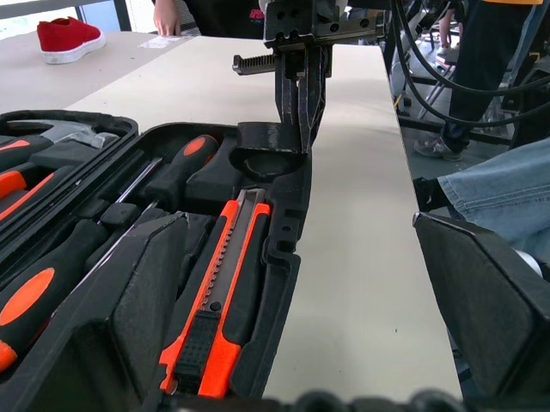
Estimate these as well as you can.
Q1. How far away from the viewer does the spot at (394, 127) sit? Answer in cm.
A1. 35.8 centimetres

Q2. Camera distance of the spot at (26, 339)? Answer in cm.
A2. 14.2 centimetres

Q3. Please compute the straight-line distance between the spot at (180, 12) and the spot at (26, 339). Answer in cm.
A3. 102.2 centimetres

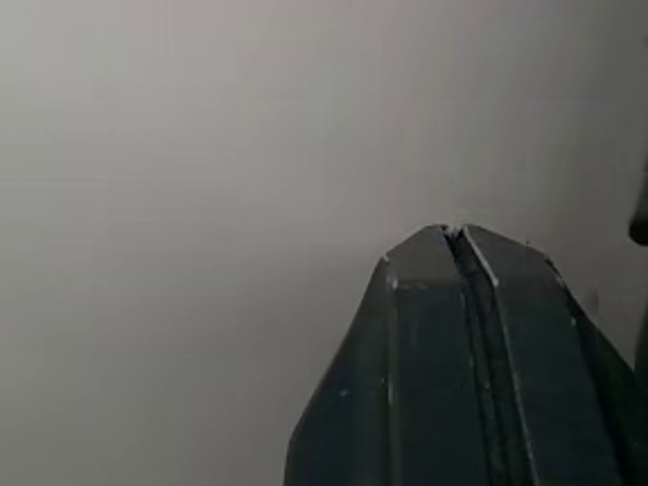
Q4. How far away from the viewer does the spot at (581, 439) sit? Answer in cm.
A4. 6.3 centimetres

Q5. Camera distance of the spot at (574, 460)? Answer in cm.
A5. 6.2 centimetres

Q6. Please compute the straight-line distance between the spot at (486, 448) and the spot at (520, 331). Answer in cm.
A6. 1.2 centimetres

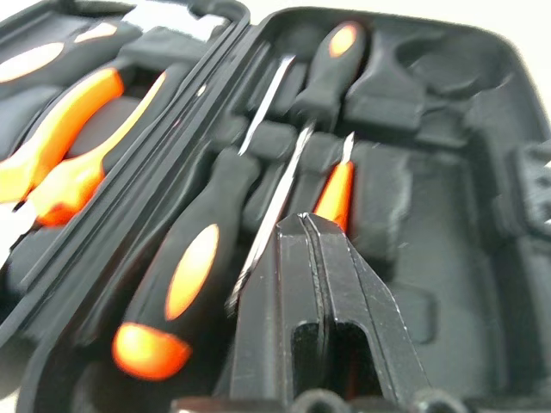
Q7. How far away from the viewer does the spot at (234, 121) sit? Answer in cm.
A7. 15.0 centimetres

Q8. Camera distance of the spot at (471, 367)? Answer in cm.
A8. 10.0 centimetres

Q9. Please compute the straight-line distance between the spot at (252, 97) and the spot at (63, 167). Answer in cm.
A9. 9.0 centimetres

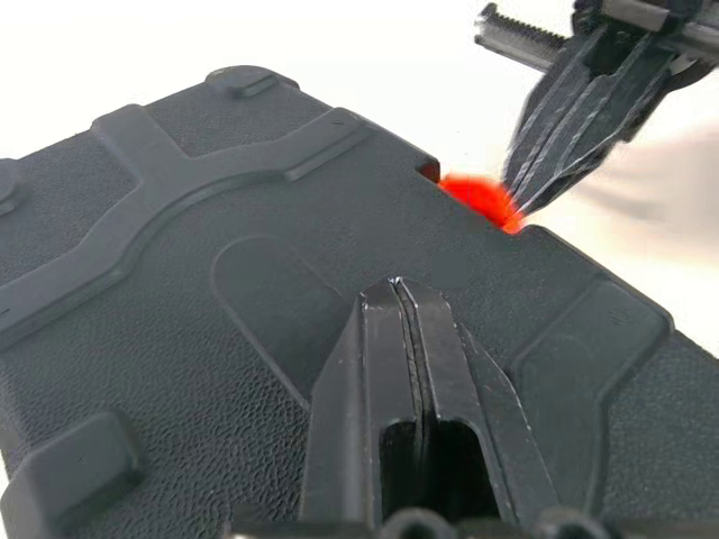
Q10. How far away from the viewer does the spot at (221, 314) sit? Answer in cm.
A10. 10.8 centimetres

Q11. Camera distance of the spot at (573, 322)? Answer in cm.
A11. 10.6 centimetres

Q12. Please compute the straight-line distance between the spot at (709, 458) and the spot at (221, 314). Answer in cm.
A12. 11.1 centimetres

